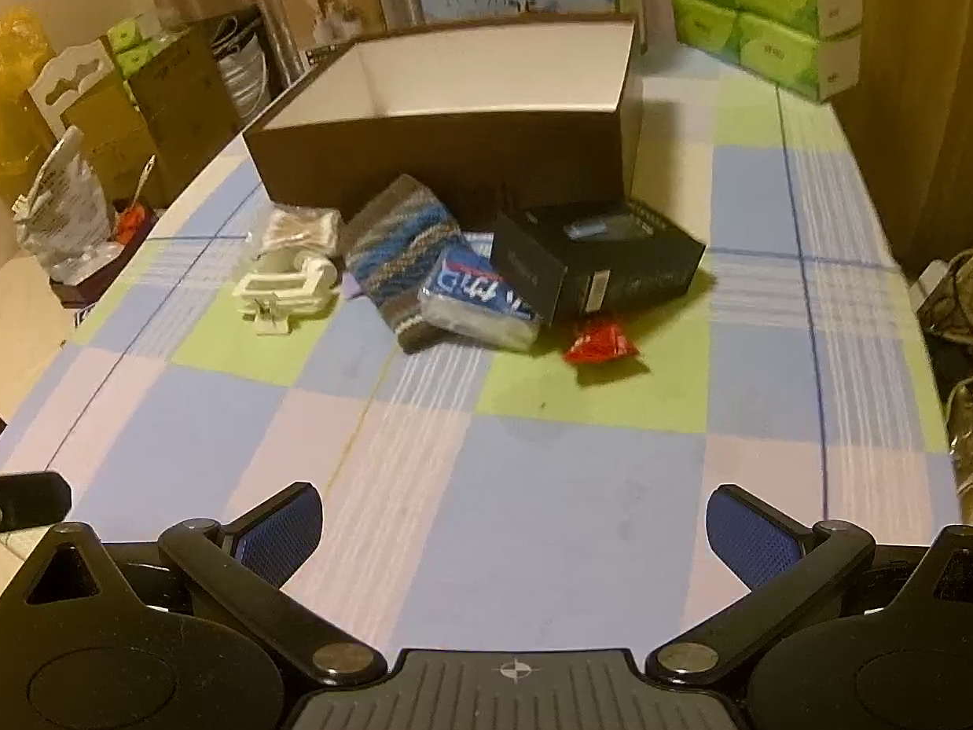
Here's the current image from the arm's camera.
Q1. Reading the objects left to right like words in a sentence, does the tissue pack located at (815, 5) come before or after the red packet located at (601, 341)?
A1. after

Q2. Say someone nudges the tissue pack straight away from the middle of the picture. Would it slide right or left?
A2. right

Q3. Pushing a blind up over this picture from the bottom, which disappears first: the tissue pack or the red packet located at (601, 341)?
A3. the red packet

